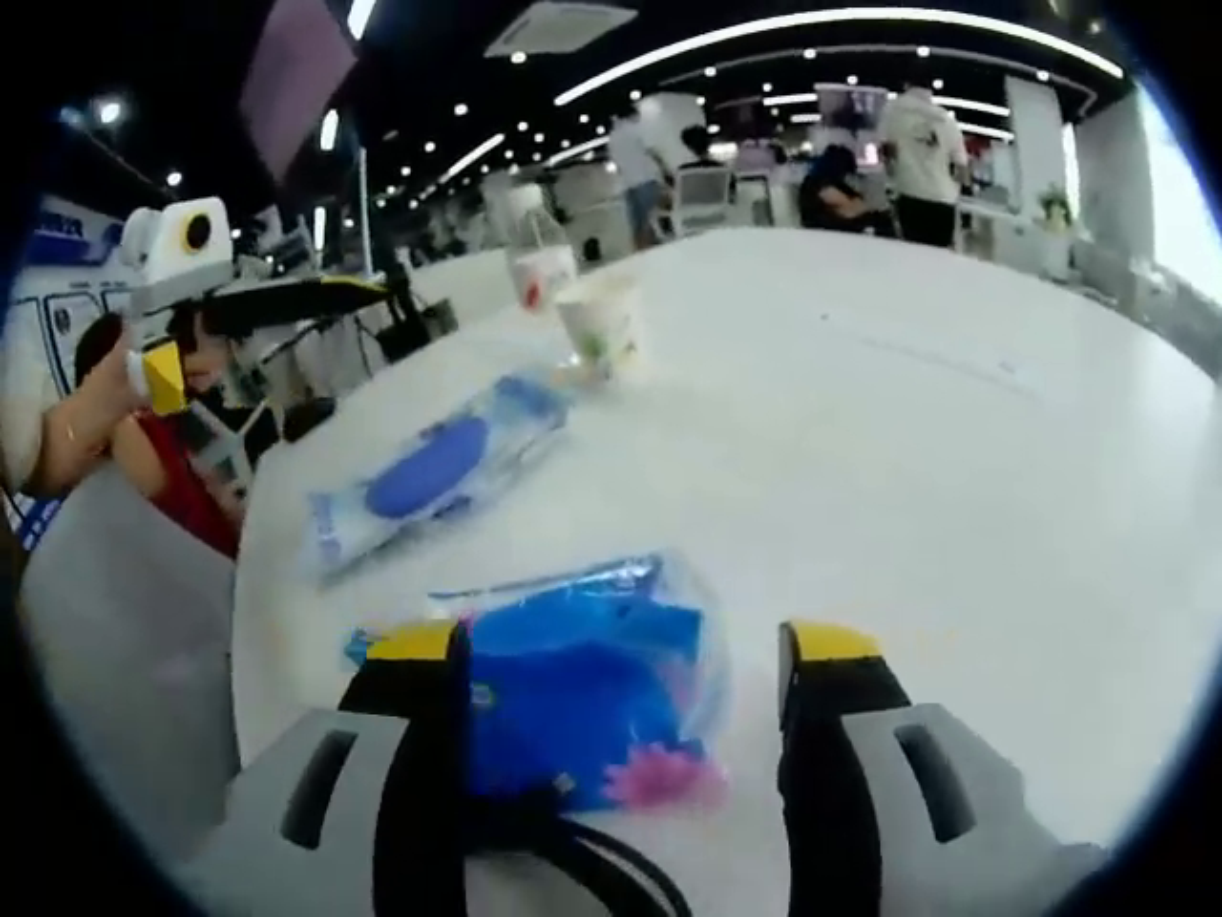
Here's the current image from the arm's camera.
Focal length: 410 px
Prompt: Would the robot find the cup too wide for its fingers, which open to 0.04 m? (Y/N)
Response: Y

Prompt: Hey, how would you shift the cup at 600,304 so it ends up where the bottle at 541,253 is? Use the camera's left/right, up/down and forward/back.
Response: 0.053 m left, 0.066 m up and 0.040 m forward

